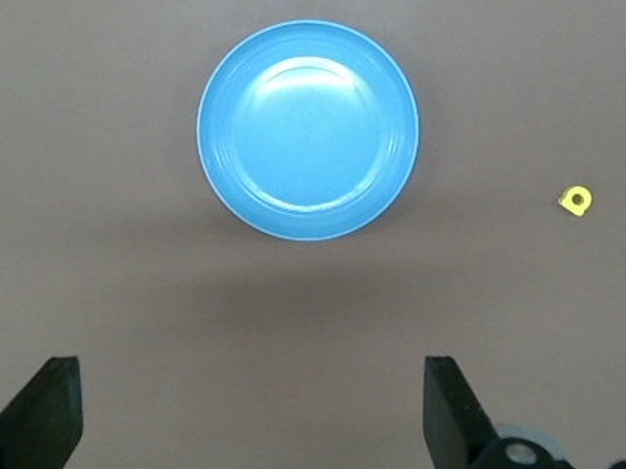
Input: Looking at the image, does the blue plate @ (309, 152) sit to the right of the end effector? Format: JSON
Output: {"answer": true}
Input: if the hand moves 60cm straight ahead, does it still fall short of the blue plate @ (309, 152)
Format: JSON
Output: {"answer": false}
